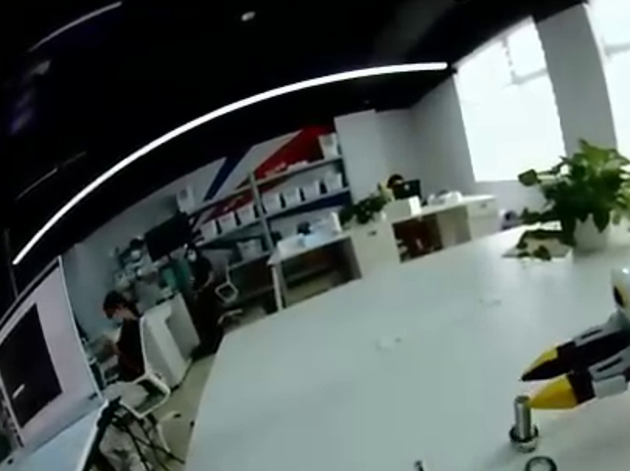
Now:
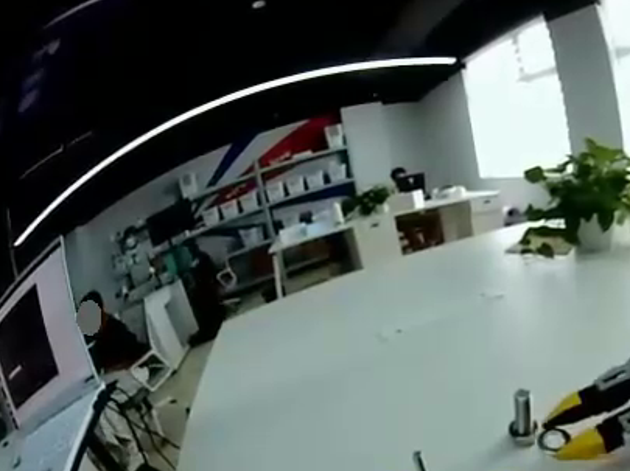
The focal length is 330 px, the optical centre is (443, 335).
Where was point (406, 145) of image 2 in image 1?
[401, 152]
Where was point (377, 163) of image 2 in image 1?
[372, 172]
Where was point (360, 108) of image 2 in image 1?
[353, 116]
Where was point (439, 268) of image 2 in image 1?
[437, 274]
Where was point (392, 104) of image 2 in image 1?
[385, 112]
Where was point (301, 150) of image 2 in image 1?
[296, 160]
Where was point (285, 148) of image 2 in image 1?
[280, 159]
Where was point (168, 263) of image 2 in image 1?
[168, 278]
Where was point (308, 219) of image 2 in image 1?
[306, 230]
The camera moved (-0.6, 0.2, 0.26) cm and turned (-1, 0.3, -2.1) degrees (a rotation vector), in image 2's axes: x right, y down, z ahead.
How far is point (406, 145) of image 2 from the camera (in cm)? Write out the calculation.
Same point in image 1: (401, 152)
Lens distortion: too large to triangulate
Estimated depth: about 473.0 cm
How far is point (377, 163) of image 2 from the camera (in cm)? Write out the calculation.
Same point in image 1: (372, 172)
Lens distortion: too large to triangulate
Estimated depth: about 452.2 cm
